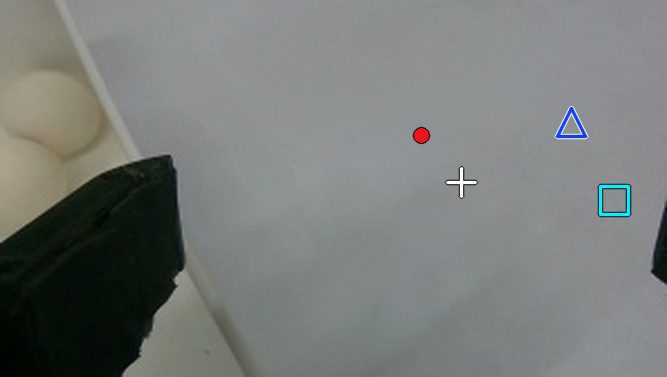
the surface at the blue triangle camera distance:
26 cm
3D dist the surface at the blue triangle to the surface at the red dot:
9 cm
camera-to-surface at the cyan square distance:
23 cm
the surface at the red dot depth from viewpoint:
25 cm
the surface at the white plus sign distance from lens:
24 cm
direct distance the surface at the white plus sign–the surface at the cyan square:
8 cm
